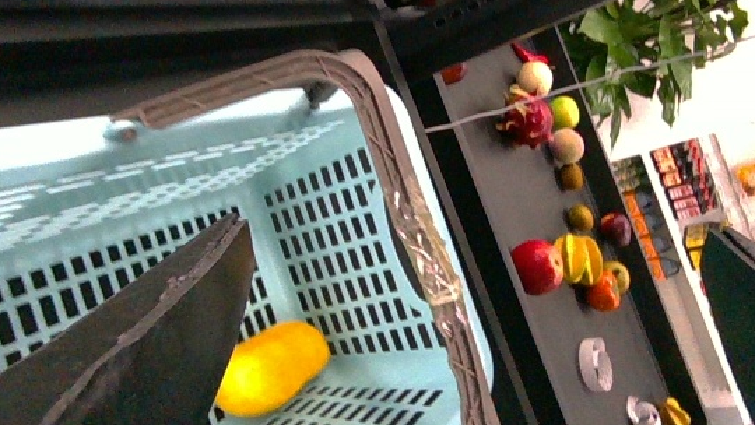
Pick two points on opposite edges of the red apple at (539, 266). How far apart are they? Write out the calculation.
True size ≈ 9.1 cm
Endpoints: (531, 241), (548, 291)
Size in the image = √((548 − 531)² + (291 − 241)²) = 53 px
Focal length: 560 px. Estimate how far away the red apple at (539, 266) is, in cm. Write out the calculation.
Distance from the camera = focal length × true size ÷ size in the image = 560 × 9.1 ÷ 53 = 96.2 cm
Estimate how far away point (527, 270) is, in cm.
97.2
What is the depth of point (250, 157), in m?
0.46
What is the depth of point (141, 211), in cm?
47.4
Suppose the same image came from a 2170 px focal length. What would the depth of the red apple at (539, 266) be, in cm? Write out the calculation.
Distance from the camera = focal length × true size ÷ size in the image = 2170 × 9.1 ÷ 53 = 372.6 cm
